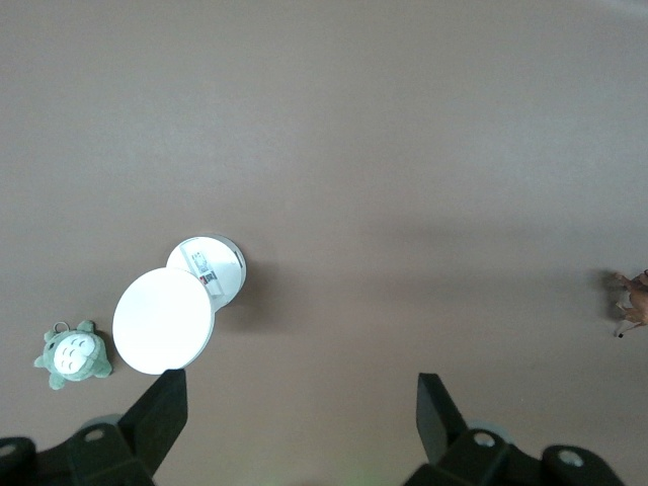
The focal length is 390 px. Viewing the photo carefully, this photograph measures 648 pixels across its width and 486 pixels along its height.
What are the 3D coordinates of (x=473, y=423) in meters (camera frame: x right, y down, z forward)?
(0.257, 0.310, 0.686)

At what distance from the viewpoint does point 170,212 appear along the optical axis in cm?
62.5

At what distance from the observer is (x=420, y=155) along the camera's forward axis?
610 mm

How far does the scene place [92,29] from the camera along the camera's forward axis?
0.579 meters

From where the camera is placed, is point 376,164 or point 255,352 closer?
point 376,164

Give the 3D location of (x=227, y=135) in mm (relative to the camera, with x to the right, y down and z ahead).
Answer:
(-154, -173, 605)

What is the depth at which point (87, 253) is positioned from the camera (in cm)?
63.7

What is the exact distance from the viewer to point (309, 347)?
66.3cm

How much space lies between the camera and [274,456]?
0.698 m

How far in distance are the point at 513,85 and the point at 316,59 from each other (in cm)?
30.3

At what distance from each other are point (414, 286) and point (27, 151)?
64.9cm

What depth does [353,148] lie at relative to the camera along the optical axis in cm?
60.9

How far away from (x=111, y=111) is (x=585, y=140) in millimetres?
736

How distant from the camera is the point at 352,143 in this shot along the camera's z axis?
0.607 metres

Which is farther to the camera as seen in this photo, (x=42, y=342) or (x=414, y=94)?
(x=42, y=342)

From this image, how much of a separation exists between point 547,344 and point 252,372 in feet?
1.654
